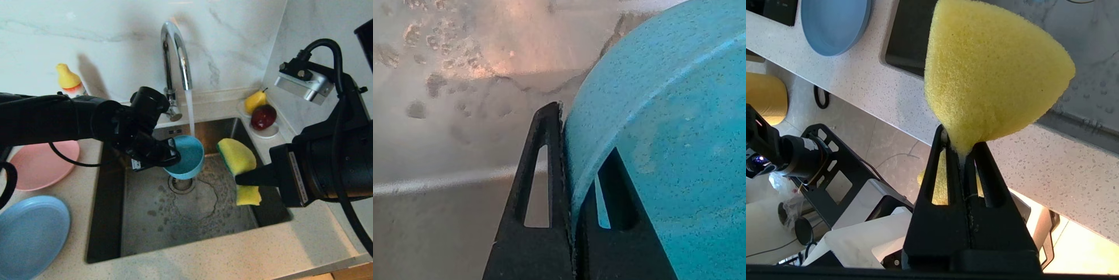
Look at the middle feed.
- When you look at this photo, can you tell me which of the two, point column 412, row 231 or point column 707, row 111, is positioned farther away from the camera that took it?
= point column 412, row 231
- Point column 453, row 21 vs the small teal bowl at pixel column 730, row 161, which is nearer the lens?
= small teal bowl at pixel column 730, row 161
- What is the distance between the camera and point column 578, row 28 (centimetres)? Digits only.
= 39.1
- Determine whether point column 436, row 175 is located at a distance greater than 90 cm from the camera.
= no
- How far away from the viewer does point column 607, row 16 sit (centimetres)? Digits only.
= 39.8
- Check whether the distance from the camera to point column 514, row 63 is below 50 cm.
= yes
